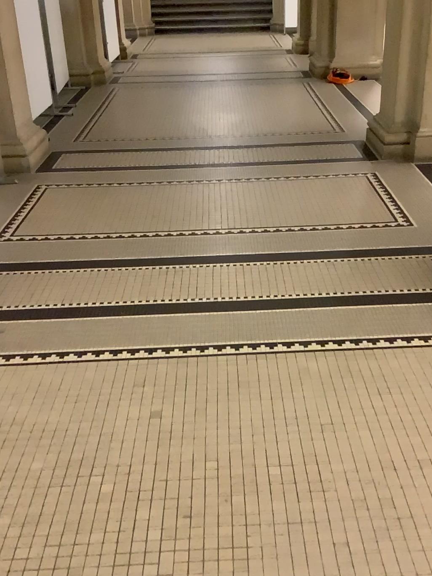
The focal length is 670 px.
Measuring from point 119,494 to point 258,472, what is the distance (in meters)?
0.48

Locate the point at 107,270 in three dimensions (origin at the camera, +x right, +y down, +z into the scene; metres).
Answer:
(-0.64, -0.10, 3.99)

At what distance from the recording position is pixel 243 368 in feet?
9.75

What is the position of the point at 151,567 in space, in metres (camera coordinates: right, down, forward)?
(-0.19, 0.83, 2.02)

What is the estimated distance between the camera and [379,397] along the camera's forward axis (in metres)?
2.72

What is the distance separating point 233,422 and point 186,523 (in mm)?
545

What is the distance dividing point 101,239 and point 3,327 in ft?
3.87

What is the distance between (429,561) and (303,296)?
5.80 feet

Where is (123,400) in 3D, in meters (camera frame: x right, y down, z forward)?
(-0.38, 0.46, 2.81)

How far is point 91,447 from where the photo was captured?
8.31 ft

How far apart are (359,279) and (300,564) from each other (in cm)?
198

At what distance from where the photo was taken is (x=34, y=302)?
364 centimetres

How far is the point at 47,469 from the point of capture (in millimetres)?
2432

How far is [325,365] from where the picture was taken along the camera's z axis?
296cm

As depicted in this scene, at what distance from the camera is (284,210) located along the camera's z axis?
468 cm

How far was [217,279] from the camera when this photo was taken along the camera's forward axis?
3.79 m

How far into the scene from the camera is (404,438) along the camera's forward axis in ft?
8.13
